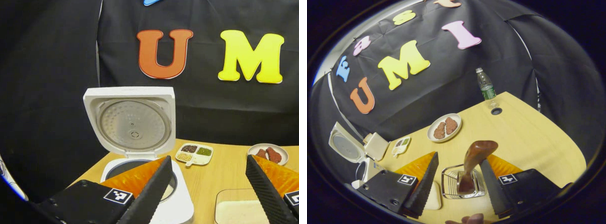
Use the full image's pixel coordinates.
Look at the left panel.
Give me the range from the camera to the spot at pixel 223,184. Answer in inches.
About 18.0 inches
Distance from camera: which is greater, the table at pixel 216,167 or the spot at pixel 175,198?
The table at pixel 216,167
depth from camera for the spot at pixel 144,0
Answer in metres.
About 0.722 metres
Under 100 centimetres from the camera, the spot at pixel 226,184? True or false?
True
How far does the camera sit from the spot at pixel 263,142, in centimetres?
About 70.7 centimetres
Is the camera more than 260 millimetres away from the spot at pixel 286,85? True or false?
True
